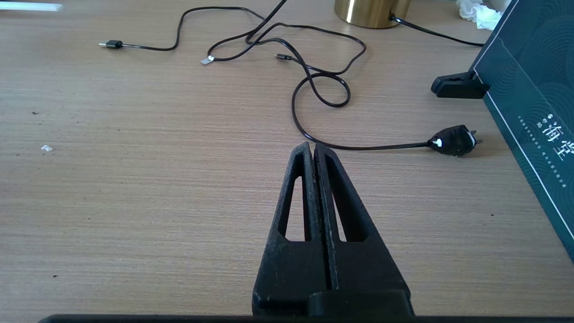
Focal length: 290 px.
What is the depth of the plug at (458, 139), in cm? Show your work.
Real size: about 4.4 cm
Edge pixels: (433, 149), (473, 135)
Size in the image = sqrt((473 - 433)^2 + (149 - 135)^2) = 42 px
Depth = focal length * real size / size in the image = 290 * 4.4 / 42 = 30.4 cm
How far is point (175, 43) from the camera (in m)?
0.417
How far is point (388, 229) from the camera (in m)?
0.258
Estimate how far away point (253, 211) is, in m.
0.263
